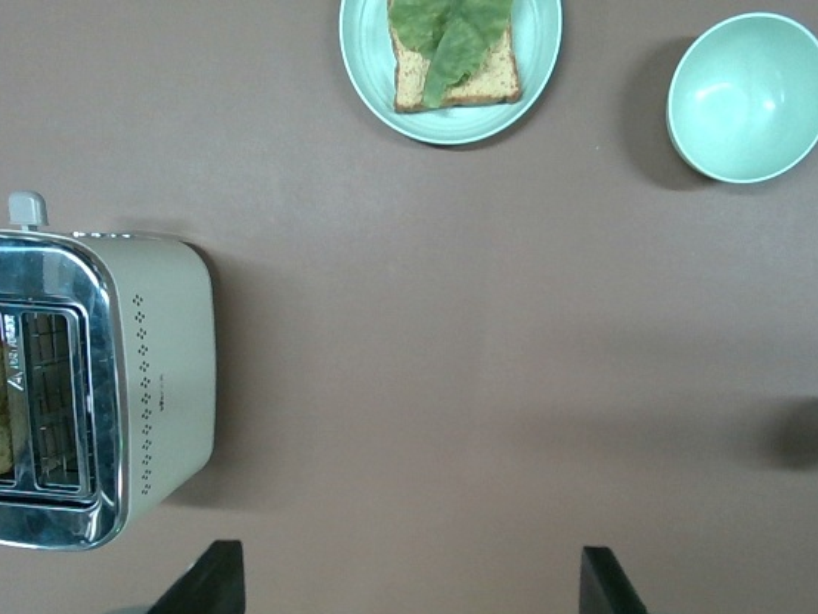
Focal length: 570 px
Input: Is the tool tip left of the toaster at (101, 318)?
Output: No.
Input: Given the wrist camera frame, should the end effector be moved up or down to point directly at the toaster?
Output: up
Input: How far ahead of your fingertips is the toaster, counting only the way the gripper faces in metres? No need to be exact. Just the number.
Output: 0.26
